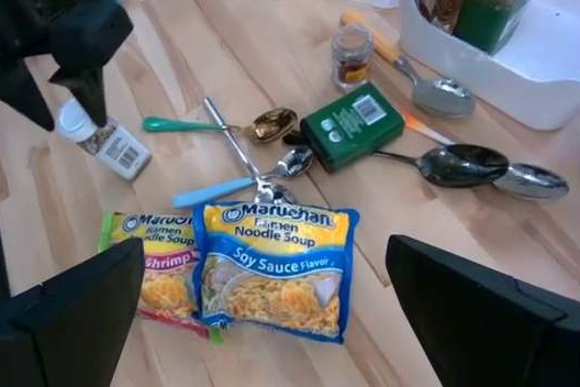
The horizontal offset in the image from the tool tip to the green box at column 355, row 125 is 10 cm right.
The horizontal offset in the image from the tool tip to the bottle at column 106, row 142 is 15 cm left.
The horizontal offset in the image from the tool tip to the small spice jar at column 353, row 40 is 10 cm right.
Along the camera's viewing axis, the green box is 34 cm out.
